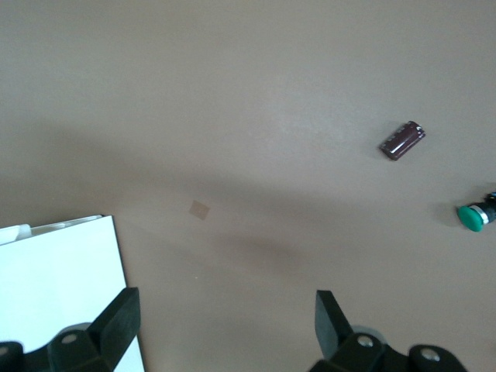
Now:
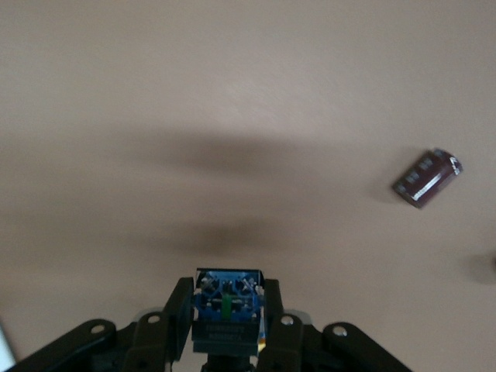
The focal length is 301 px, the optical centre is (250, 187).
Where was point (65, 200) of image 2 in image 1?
[166, 142]
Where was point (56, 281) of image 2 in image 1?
[151, 196]
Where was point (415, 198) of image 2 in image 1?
[392, 151]
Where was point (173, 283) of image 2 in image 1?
[226, 204]
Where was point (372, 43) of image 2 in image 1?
[368, 53]
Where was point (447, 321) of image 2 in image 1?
[419, 252]
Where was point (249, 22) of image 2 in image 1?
[291, 38]
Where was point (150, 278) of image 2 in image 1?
[211, 199]
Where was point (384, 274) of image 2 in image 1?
[372, 211]
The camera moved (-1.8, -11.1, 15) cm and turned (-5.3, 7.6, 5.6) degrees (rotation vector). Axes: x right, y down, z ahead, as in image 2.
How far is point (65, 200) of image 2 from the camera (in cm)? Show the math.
Match in image 1: (166, 142)
Lens distortion: small
Without the rotation = (166, 142) rotated by (5.3, -7.6, -5.6) degrees = (113, 121)
Parallax in y = 121 - 200 = -79 px
Pixels from centre = 121 - 187 = -66 px
Depth = (focal length * move down - pixels from centre * move ahead) / parallax = (301 * (-11.1) - (-66) * 15) / (-79) = (-3341.1 - (-990)) / (-79) = -2351.1 / (-79) = 29.8 cm
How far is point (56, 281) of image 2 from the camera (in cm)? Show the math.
Match in image 1: (151, 196)
Lens distortion: small
Without the rotation = (151, 196) rotated by (5.3, -7.6, -5.6) degrees = (105, 180)
Parallax in y = 180 - 281 = -101 px
Pixels from centre = 180 - 187 = -7 px
Depth = (focal length * move down - pixels from centre * move ahead) / parallax = (301 * (-11.1) - (-7) * 15) / (-101) = (-3341.1 - (-105)) / (-101) = -3236.1 / (-101) = 32.0 cm
